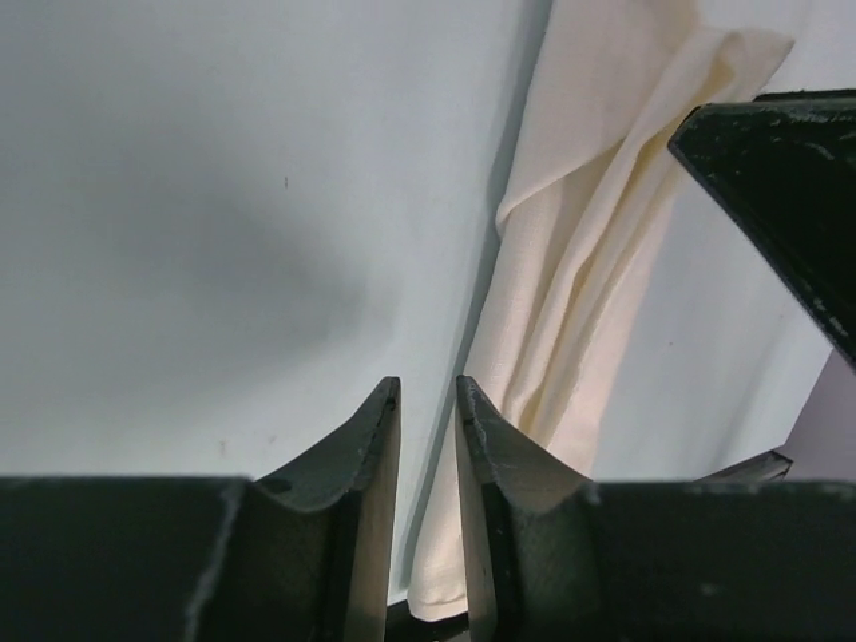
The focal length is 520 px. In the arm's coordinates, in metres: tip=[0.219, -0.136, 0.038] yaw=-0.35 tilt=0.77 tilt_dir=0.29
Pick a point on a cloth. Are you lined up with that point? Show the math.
Cloth: pixel (589, 266)
Where the gripper would land if lowered vertically: (357, 340)
Gap right in the picture ≈ 0.104 m
Gap up in the picture ≈ 0.008 m
Picture right, in the arm's axes = (cos(yaw), sin(yaw)) = (cos(-0.35), sin(-0.35)) = (0.939, -0.343)
Picture up, in the arm's axes = (-sin(yaw), cos(yaw)) = (0.343, 0.939)
Move = gap right × picture right + gap up × picture up = 0.104 × (0.939, -0.343) + 0.008 × (0.343, 0.939) = (0.100, -0.028) m
Goal = tip + move = (0.219, -0.136) + (0.100, -0.028) = (0.319, -0.164) m
Length of the move = √(0.100² + (-0.028)²) = 0.104 m
Lined up (within 0.02 m)? 0.104 ≥ 0.02, so no
